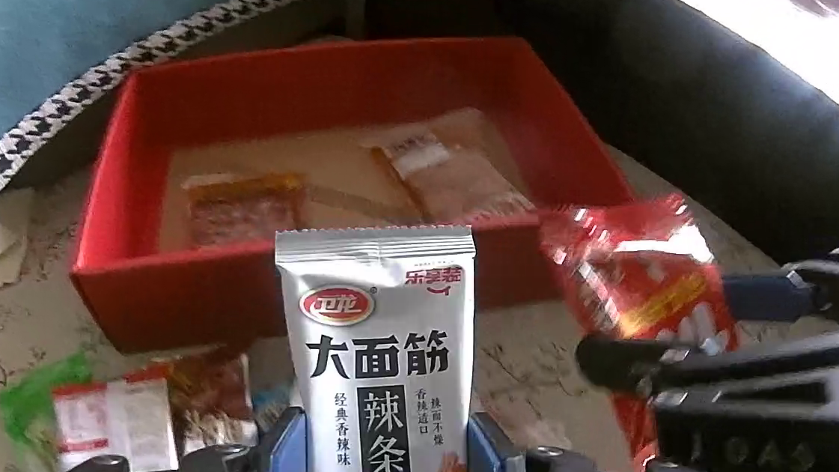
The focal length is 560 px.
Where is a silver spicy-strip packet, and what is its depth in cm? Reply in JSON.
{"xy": [380, 305], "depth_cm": 16.1}
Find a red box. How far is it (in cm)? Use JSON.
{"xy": [147, 298], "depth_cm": 24.6}
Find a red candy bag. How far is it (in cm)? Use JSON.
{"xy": [638, 271], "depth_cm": 18.6}
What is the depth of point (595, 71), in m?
0.365
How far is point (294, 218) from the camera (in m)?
0.334
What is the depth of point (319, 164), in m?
0.372
